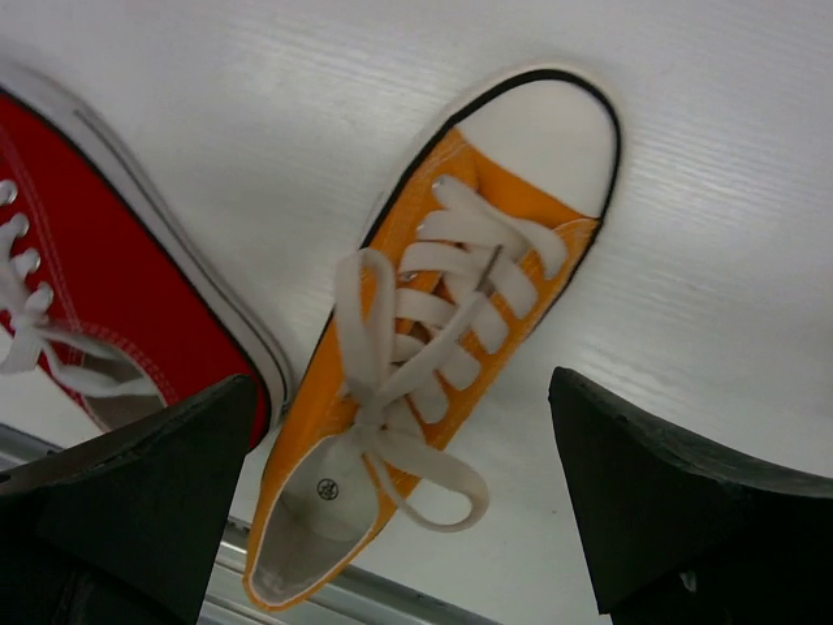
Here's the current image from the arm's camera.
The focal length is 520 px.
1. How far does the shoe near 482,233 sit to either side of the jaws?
right: 2.8 centimeters
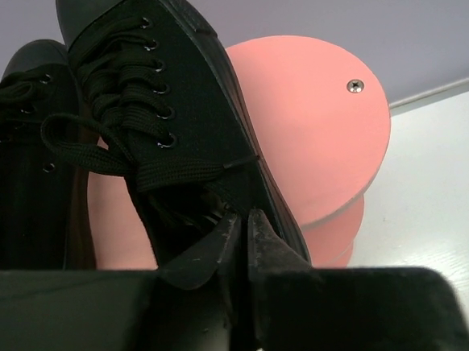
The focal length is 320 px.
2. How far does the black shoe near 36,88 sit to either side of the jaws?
left: 14.2 centimeters
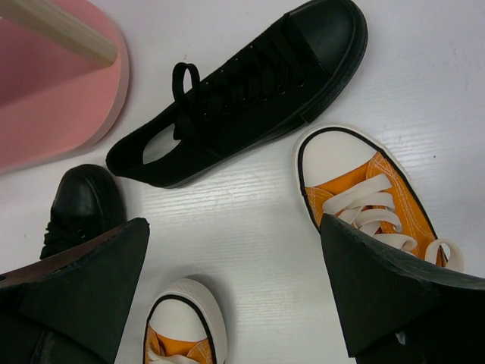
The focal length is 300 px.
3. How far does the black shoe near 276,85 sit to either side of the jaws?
right: 3.3 centimeters
